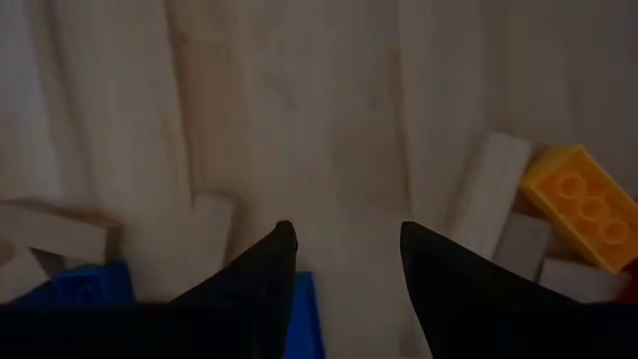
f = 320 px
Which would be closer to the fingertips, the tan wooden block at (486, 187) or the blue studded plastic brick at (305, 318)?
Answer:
If you compare the tan wooden block at (486, 187) and the blue studded plastic brick at (305, 318), the one nearest the gripper jaws is the blue studded plastic brick.
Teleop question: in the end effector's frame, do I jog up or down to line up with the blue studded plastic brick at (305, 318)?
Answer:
For pointing at the blue studded plastic brick at (305, 318), the required vertical shift in the gripper's frame is down.
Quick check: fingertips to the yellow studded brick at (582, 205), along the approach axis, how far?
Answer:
In the gripper's forward direction, the gap from the tips to the yellow studded brick at (582, 205) measures 6.1 cm.
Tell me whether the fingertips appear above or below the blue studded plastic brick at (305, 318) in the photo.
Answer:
In the photo, the fingertips are above the blue studded plastic brick at (305, 318).
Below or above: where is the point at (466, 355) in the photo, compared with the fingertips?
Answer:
The point at (466, 355) appears below the fingertips in the photo.
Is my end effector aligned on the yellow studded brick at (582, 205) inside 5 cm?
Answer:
Nope
